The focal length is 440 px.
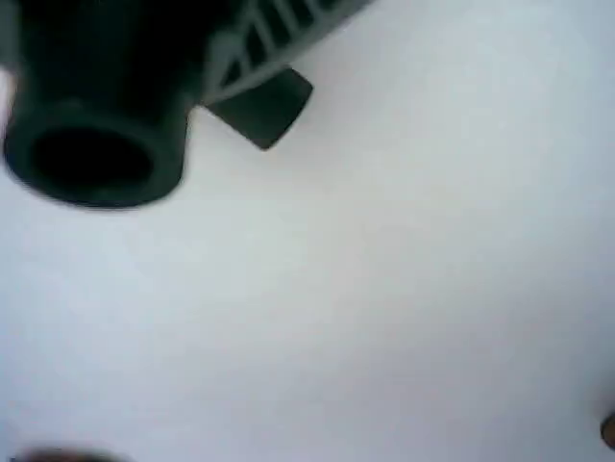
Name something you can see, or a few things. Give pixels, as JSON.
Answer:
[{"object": "black sleeve", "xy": [92, 145]}]

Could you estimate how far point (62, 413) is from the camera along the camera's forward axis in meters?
0.183
